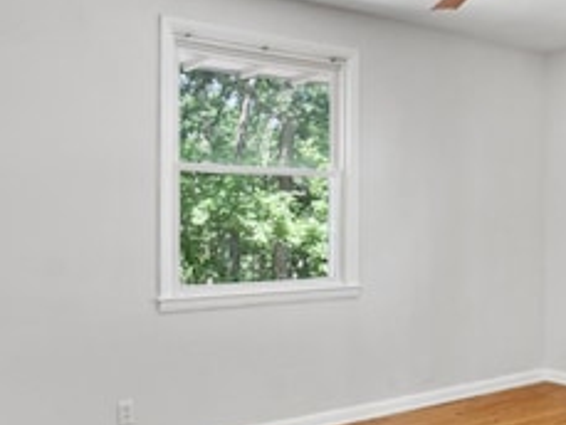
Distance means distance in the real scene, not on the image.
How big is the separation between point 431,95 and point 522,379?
7.27ft

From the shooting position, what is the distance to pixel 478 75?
5.43 m

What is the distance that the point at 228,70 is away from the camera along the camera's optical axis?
4.47 m

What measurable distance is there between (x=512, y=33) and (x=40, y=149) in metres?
3.23

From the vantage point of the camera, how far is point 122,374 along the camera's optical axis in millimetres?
3968

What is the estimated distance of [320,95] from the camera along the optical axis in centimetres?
482

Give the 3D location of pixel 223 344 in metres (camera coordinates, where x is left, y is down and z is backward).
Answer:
(0.31, 0.73, -4.29)

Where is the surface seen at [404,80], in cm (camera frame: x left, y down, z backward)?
(-81, -87, -506)

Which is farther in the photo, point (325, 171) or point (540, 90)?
point (540, 90)

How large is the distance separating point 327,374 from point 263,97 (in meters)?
1.70

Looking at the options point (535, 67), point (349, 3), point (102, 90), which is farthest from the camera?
point (535, 67)

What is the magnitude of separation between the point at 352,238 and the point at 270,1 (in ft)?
4.90

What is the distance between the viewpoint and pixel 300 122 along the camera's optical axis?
472 cm

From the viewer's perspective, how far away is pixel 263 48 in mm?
4504

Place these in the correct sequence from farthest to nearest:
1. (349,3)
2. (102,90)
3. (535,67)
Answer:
(535,67) > (349,3) > (102,90)

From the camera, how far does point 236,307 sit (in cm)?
434

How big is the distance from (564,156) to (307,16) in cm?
234

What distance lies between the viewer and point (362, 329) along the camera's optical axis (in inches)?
190

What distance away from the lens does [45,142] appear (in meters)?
3.77

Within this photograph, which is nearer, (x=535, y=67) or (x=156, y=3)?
(x=156, y=3)

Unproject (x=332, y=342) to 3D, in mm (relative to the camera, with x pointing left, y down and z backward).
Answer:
(-317, 794, -4700)

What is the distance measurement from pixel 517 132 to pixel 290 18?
2.08 metres
